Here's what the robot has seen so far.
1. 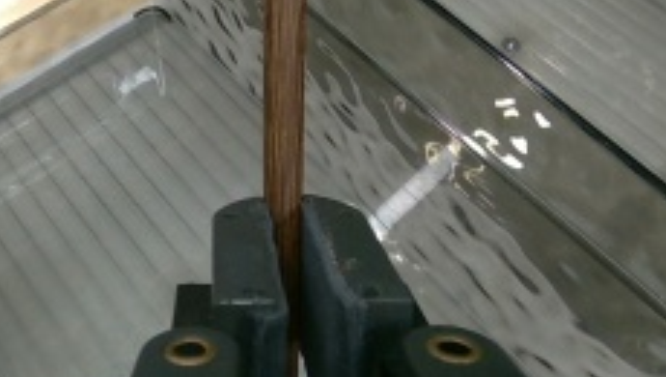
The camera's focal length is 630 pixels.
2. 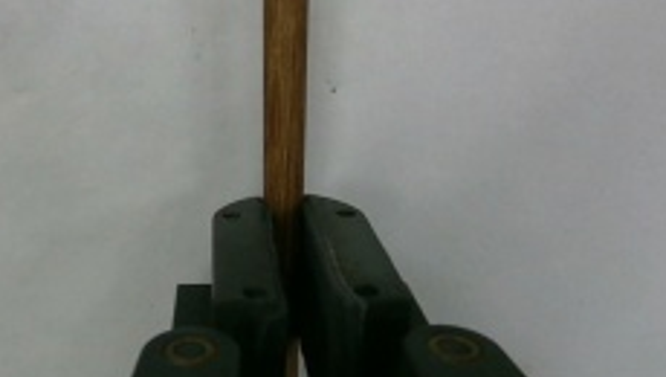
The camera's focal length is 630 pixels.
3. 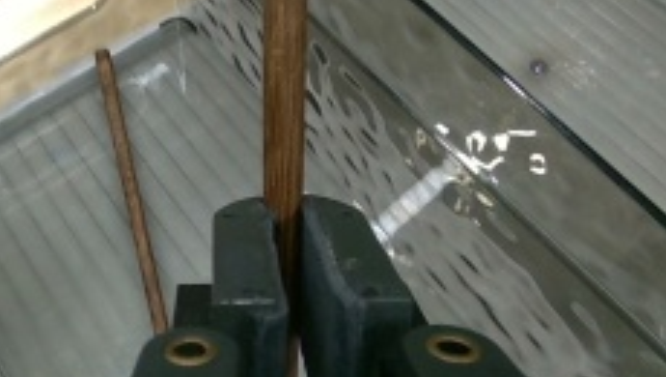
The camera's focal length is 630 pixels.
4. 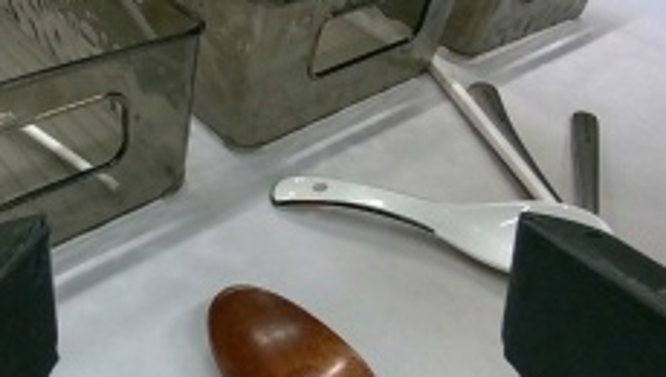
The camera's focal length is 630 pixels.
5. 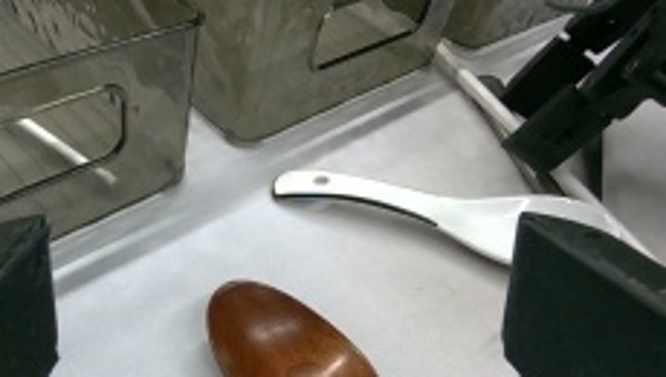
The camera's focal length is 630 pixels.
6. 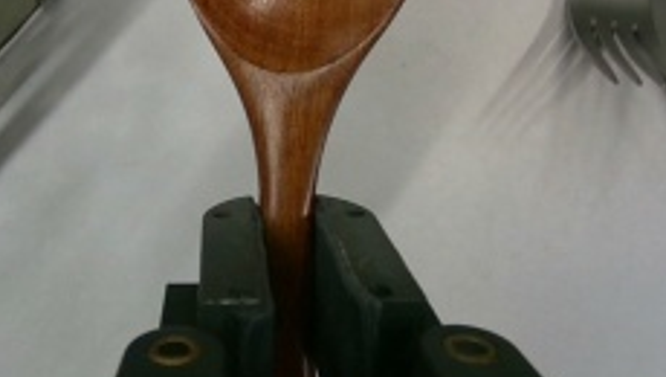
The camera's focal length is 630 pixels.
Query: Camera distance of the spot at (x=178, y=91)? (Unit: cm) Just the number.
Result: 17.9
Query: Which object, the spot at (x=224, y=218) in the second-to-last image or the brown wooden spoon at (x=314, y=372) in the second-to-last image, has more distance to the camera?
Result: spot at (x=224, y=218) in the second-to-last image
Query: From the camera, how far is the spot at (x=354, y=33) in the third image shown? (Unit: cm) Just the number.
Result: 24.7
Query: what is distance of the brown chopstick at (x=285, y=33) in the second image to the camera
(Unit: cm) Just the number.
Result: 9.7
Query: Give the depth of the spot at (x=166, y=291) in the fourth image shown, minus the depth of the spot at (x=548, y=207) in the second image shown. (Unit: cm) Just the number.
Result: 9.6
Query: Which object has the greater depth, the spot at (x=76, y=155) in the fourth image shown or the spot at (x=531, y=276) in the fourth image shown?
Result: spot at (x=76, y=155) in the fourth image shown
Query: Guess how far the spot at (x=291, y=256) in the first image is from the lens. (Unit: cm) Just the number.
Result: 9.2
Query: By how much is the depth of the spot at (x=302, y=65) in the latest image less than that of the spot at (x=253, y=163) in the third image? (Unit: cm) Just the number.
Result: 17.7
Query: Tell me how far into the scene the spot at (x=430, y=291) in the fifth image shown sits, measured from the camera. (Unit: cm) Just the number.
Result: 24.9
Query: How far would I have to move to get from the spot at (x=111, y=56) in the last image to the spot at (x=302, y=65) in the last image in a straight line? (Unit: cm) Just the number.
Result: 11.2
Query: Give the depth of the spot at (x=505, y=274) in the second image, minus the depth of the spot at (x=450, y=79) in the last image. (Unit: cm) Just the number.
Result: -7.2
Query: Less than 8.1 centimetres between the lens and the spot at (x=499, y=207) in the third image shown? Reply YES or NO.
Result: NO.
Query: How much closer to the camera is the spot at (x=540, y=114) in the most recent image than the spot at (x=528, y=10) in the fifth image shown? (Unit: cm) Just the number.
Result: 21.2
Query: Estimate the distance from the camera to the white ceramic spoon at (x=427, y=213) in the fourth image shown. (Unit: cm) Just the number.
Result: 26.9
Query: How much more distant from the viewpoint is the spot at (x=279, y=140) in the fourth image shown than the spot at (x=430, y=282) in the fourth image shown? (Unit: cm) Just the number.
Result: 4.7
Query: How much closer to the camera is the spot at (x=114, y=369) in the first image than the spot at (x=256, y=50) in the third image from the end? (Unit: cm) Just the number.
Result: 4.2
